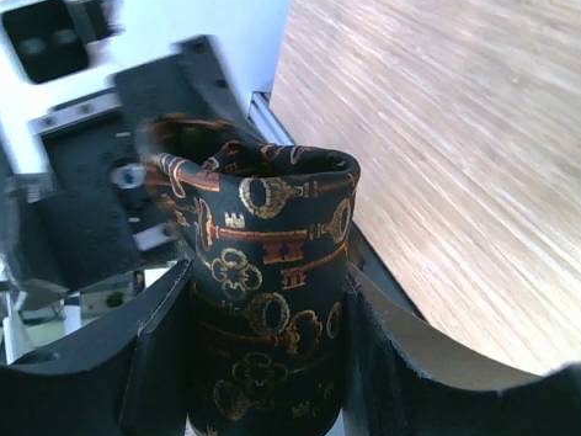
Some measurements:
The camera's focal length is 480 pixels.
Of the two, the point at (x=326, y=202) and the point at (x=505, y=351), the farther is the point at (x=505, y=351).
The range from the camera to the point at (x=129, y=427) is 0.073 m.
Of the point at (x=488, y=191) and the point at (x=262, y=427), the camera is farther from the point at (x=488, y=191).
In this image, the depth of the point at (x=94, y=280) is roughly 0.232 m.
Looking through the camera, the point at (x=139, y=432) is about 0.078 m away.
The real-world distance between the point at (x=139, y=432) and the point at (x=488, y=191) is approximately 0.323 m.
In the real scene, the point at (x=94, y=280) and the point at (x=129, y=427) are separated by 0.174 m, point to point.
